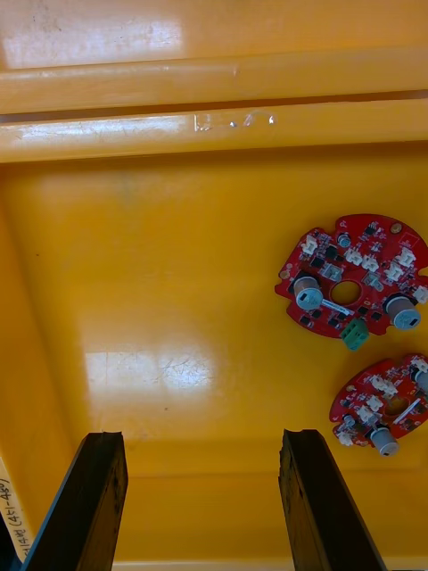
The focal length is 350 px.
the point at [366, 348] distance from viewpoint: 25.1 centimeters
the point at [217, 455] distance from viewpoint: 29.6 centimeters
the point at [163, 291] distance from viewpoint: 23.5 centimeters
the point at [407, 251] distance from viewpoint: 20.5 centimeters
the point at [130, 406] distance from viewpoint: 27.7 centimeters
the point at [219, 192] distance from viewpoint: 20.8 centimeters
